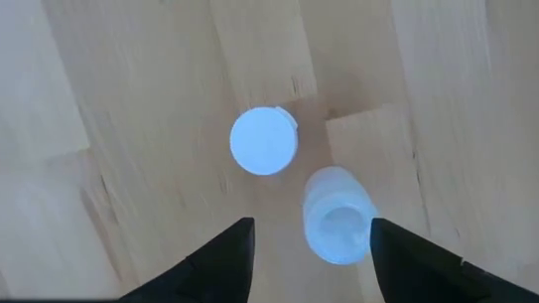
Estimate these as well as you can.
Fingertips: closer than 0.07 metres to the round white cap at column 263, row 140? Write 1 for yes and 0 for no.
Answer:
1
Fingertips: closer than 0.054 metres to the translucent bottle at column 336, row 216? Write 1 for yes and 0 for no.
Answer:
1
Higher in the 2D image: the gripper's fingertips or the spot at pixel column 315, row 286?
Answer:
the gripper's fingertips
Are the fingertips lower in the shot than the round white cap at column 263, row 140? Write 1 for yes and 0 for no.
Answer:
1
